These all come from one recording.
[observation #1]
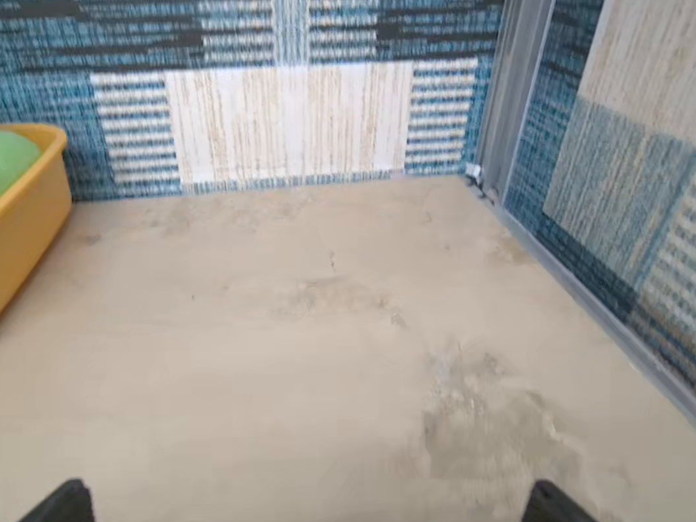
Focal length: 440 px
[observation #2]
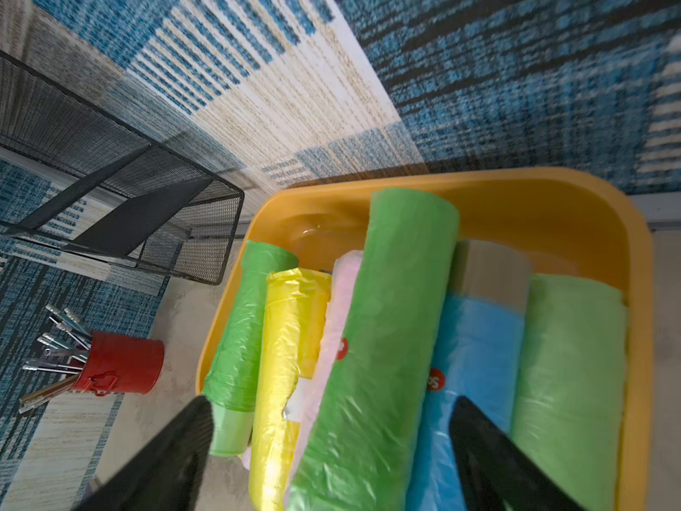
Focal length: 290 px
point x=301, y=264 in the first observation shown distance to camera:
369mm
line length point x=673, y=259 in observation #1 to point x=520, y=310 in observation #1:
109mm
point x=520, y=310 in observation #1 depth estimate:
332mm
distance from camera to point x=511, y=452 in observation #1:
244mm
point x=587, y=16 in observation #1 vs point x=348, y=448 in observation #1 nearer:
point x=348, y=448 in observation #1
